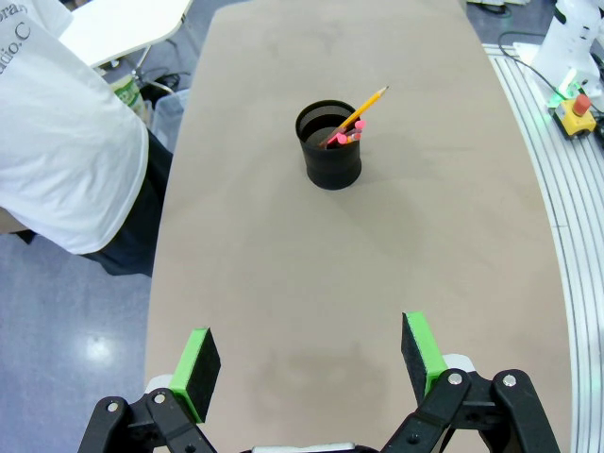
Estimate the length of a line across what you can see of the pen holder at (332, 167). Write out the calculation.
Physical size ≈ 12.5 cm
Edge pixels: (322, 101), (335, 189)
Apparent size = √((335 - 322)² + (189 - 101)²) = 89 px
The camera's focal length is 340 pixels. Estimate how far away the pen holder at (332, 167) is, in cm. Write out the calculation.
Distance from the camera = focal length × physical size / apparent size = 340 × 12.5 / 89 = 47.8 cm
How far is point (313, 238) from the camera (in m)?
0.472
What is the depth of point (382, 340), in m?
0.408
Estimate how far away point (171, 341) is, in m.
0.449
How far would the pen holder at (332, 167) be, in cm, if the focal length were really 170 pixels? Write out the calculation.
Distance from the camera = focal length × physical size / apparent size = 170 × 12.5 / 89 = 23.9 cm
